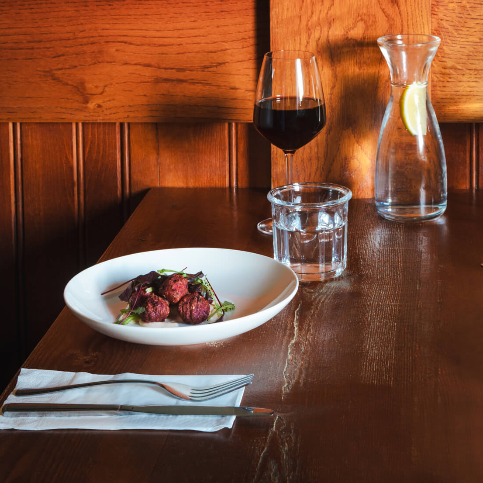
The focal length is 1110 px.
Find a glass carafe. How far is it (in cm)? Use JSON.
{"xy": [410, 136], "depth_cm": 145.3}
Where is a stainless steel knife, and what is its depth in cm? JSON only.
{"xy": [138, 410], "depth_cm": 91.9}
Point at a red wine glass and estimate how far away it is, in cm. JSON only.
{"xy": [288, 105], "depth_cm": 138.2}
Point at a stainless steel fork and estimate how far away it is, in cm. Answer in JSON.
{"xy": [168, 387], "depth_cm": 95.1}
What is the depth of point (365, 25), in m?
1.555
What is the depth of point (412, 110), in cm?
144.7
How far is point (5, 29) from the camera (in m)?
1.625
